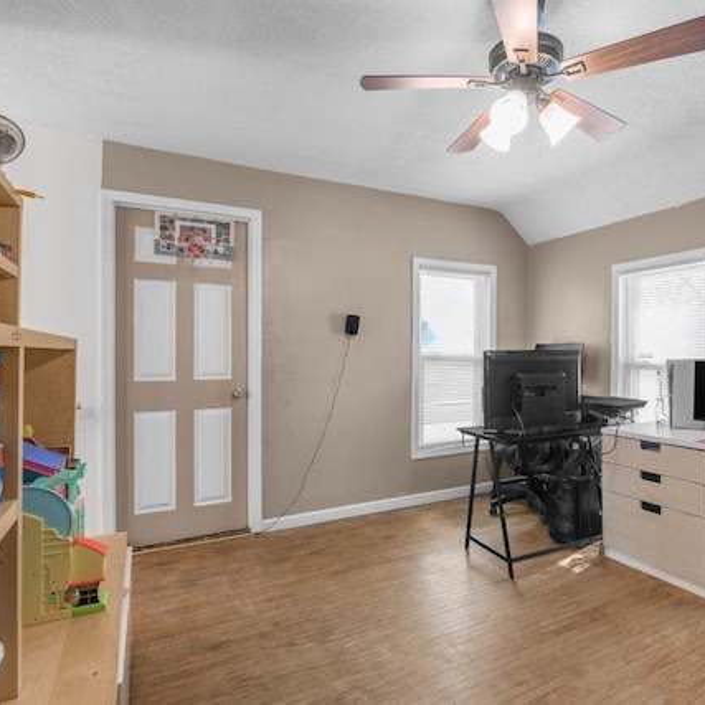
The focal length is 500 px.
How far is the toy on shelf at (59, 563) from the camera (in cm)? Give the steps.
Edge pixels: (46, 488), (46, 622)
Real span ≈ 35.3 cm
Span in pixels = 622 - 488 = 134 px
Depth = focal length · real span / span in pixels = 500 · 35.3 / 134 = 131.7 cm
